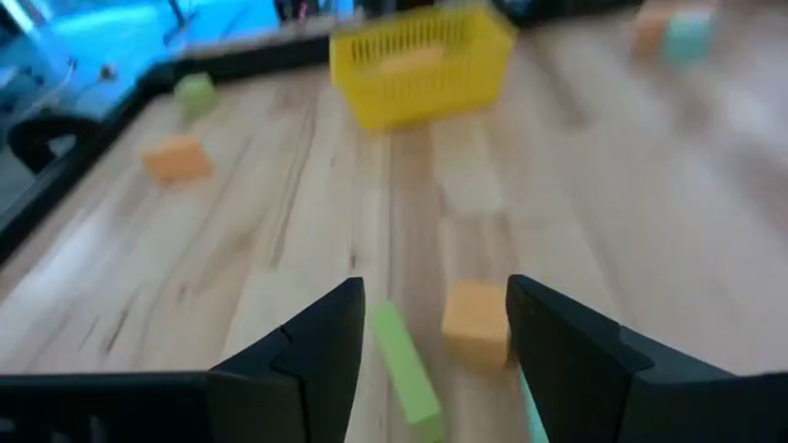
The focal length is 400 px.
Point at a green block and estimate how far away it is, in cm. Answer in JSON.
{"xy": [411, 383], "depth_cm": 16.6}
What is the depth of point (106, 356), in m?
0.239
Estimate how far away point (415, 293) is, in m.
0.232
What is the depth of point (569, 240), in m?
0.239
